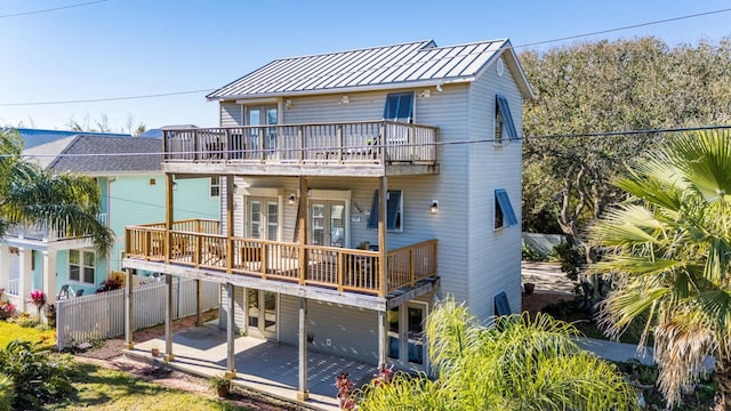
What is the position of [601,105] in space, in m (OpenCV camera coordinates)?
(8.53, -3.62, 18.55)

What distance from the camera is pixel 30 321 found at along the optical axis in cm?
1858

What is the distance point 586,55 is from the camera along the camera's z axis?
22.2m

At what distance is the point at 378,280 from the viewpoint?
11891mm

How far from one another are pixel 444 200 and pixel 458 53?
14.6 feet

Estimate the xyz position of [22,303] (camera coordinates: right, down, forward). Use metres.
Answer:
(-13.47, 3.83, 20.11)

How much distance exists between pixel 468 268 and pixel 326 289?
3773 mm

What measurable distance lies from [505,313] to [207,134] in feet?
33.5

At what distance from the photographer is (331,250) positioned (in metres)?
12.1

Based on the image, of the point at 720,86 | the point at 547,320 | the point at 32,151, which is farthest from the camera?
the point at 32,151

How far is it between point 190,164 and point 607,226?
11221mm

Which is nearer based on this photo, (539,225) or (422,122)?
(422,122)

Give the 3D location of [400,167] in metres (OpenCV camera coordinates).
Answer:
(0.82, -0.90, 12.07)

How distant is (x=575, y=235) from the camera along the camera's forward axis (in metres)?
19.9

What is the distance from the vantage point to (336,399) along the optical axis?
41.1ft

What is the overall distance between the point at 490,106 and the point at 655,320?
7.22 metres

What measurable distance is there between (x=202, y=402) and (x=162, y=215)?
42.7 feet

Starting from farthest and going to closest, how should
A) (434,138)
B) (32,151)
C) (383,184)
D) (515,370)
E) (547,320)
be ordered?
(32,151) > (434,138) > (383,184) > (547,320) > (515,370)

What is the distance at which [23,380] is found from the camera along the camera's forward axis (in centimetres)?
1247

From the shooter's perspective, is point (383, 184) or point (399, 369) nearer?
point (383, 184)

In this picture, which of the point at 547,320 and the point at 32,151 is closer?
the point at 547,320

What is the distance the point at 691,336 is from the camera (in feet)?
19.6

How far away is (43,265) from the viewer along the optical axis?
19.7 metres
